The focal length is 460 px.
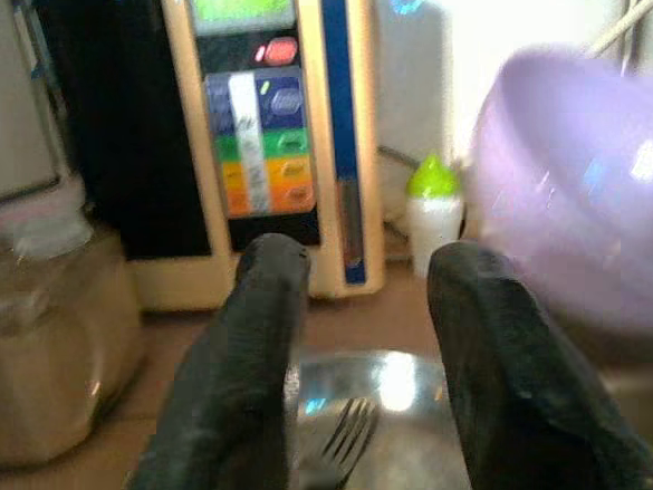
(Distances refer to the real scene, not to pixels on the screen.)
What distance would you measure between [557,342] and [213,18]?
306 mm

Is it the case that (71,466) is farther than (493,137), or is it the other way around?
(71,466)

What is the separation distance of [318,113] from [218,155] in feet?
0.259

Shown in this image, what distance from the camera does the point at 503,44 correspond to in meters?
0.454

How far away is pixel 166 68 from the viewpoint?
1.008 feet

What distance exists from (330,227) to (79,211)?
0.555 feet

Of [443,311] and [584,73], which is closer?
[443,311]

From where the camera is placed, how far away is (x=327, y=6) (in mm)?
294

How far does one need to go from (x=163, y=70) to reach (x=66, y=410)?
0.220 metres

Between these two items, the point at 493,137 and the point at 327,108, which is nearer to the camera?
the point at 493,137

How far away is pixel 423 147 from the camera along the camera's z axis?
490mm

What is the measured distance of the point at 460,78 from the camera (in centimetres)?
46.7

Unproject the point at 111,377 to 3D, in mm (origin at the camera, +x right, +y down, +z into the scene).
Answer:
(-133, 82, 281)

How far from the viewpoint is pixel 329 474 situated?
0.747 ft

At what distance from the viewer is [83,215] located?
25.9 cm

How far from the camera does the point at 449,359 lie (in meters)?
0.083

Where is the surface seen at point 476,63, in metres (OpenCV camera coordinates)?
(0.157, -0.191, 0.461)

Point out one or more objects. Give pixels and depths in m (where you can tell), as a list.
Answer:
- water ioniser [262,137]
- small green-capped bottle [433,209]: 0.400 m
- fork [342,443]: 0.242 m
